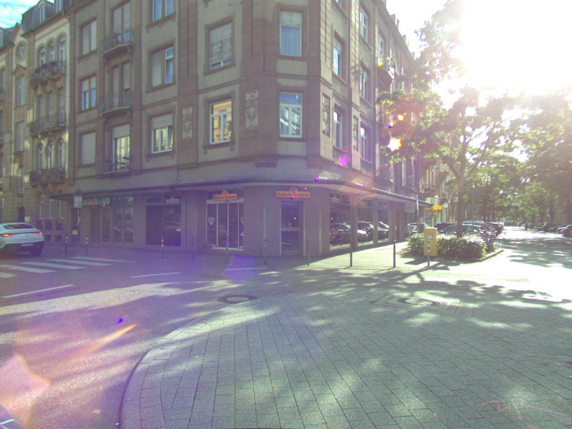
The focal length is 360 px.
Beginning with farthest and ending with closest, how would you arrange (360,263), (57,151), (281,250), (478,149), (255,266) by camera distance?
(57,151), (478,149), (281,250), (360,263), (255,266)

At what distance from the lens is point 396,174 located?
2860 cm

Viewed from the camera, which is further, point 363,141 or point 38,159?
point 38,159

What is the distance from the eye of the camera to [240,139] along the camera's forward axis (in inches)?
619

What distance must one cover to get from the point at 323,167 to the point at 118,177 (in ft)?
40.3

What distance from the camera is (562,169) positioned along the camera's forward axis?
36780mm

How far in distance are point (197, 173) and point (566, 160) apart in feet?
110

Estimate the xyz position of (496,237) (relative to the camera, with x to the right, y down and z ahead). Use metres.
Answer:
(12.34, 1.31, 21.95)

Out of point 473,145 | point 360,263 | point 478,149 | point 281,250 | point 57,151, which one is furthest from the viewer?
point 57,151

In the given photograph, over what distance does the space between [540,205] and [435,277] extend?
82665 mm

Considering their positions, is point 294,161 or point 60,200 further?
point 60,200

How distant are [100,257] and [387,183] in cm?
1885

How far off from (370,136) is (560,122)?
969 centimetres

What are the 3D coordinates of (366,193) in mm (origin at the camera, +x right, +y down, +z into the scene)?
(4264, -1080, 19454)

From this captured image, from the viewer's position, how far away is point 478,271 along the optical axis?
38.6 ft

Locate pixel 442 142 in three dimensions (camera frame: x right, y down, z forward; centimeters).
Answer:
(815, -368, 1924)

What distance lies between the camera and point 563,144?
116 feet

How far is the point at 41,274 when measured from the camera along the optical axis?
10265mm

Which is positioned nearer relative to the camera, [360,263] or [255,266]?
[255,266]

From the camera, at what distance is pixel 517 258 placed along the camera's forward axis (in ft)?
55.4

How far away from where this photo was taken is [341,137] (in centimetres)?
1890

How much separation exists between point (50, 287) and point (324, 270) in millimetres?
7664

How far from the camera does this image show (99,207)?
2130cm
